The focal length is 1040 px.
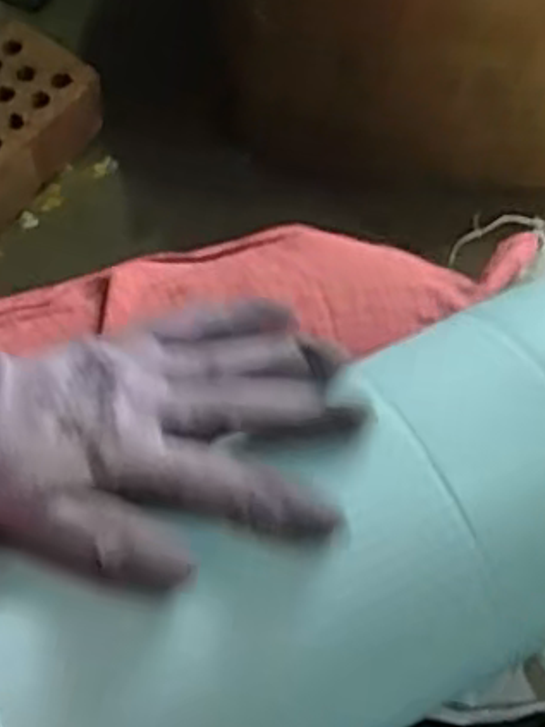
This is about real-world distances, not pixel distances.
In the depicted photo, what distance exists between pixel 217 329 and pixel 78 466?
83 millimetres

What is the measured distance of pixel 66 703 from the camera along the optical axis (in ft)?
1.198

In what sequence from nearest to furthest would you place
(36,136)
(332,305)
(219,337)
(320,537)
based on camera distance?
(320,537) → (219,337) → (332,305) → (36,136)

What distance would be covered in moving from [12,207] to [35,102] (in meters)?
0.101

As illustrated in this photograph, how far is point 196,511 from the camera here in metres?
0.362

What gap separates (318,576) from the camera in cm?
36.0

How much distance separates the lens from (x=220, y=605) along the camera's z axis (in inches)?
14.27

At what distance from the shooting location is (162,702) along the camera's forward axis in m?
0.365

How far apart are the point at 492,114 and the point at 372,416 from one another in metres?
0.617

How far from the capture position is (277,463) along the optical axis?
0.367m

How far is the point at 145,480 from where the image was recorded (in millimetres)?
364

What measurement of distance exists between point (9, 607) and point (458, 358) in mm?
191

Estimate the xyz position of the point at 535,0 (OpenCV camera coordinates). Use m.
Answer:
(0.182, -0.252, 0.728)

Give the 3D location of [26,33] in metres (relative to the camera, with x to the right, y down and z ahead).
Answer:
(-0.237, -0.319, 0.976)

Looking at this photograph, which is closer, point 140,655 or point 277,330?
point 140,655

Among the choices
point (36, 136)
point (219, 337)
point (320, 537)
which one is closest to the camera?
point (320, 537)

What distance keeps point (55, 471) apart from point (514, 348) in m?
0.177

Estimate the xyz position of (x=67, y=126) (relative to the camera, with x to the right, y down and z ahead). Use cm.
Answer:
(-19.2, -22.3, 95.5)

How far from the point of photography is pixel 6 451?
36.7 cm

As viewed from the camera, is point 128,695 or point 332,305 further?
point 332,305

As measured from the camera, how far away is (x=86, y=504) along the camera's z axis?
0.363 metres

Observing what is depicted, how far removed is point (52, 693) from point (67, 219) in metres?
0.706
